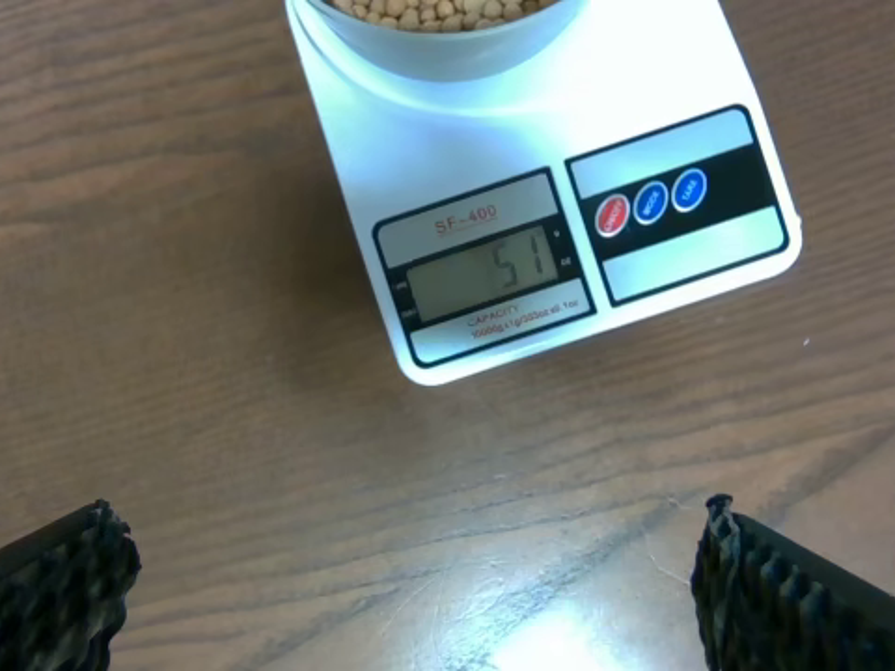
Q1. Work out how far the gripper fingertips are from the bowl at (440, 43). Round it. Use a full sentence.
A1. Measured from the fingertips, the bowl at (440, 43) is 14 cm away.

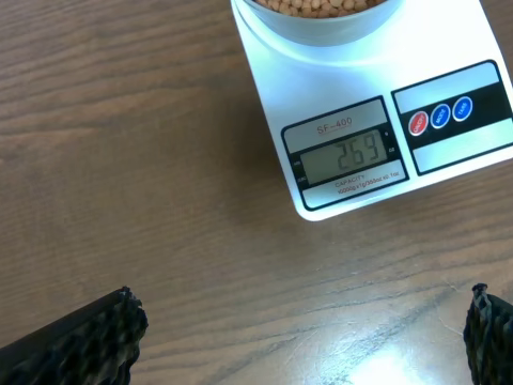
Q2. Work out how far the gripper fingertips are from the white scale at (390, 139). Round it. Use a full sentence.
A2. Measured from the fingertips, the white scale at (390, 139) is 15 cm away.

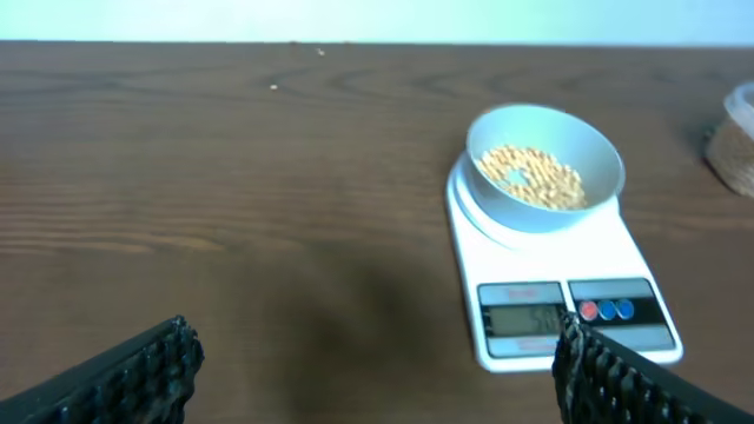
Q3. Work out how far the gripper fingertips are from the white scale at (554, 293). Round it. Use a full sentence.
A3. Measured from the fingertips, the white scale is 24 cm away.

